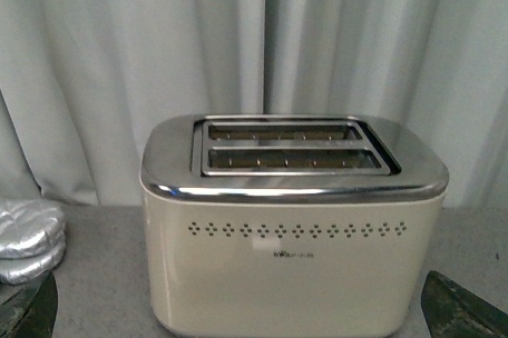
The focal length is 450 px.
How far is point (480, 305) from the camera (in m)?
0.09
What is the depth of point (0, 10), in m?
0.48
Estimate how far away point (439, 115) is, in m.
0.59
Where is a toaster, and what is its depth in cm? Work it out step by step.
Location: (289, 230)
Endpoints: (146, 229), (432, 229)
Span in pixels = 432 − 146 = 286 px
True span ≈ 23.1 cm
Distance from the camera = focal length × true span ÷ span in pixels = 450 × 23.1 ÷ 286 = 36.3 cm
